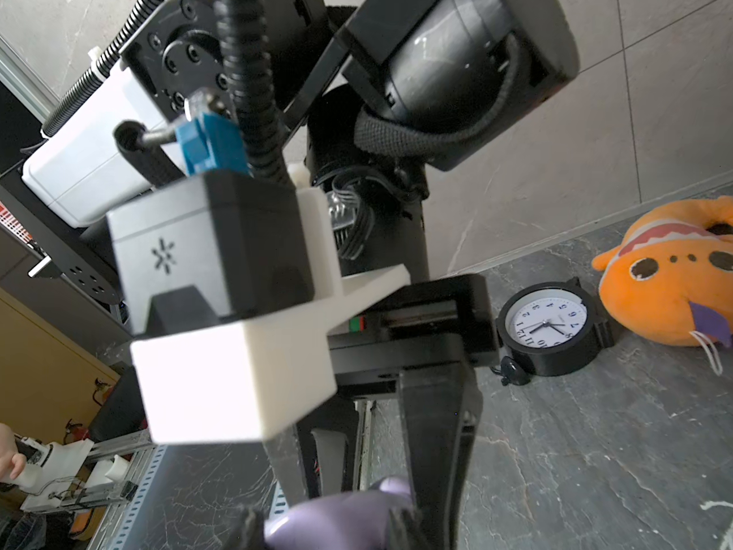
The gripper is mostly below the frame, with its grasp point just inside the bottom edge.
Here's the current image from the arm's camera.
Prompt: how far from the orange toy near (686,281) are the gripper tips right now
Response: 39.9cm

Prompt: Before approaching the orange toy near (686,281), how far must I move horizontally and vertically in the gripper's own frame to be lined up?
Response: right 31.0cm, then down 4.2cm

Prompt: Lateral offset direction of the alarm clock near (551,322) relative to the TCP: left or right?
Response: right

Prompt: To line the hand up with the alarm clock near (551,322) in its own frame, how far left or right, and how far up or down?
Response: right 25.6cm, then down 12.5cm

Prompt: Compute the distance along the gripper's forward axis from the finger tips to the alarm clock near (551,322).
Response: 33.0cm

